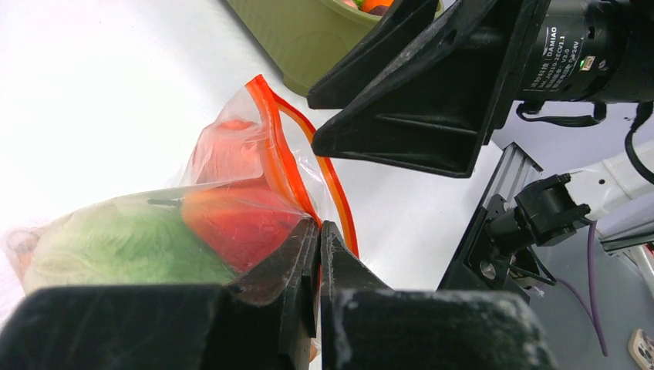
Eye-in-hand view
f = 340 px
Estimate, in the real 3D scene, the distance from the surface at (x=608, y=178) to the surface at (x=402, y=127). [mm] 390 mm
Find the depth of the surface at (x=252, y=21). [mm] 504 mm
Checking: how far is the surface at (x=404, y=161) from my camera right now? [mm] 174 mm
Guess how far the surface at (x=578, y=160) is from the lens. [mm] 688 mm
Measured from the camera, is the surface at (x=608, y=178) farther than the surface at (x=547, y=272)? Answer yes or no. No
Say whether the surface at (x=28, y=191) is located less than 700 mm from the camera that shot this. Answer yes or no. Yes
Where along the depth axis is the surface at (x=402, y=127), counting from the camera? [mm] 168 mm
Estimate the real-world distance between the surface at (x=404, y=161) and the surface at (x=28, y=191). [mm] 339 mm
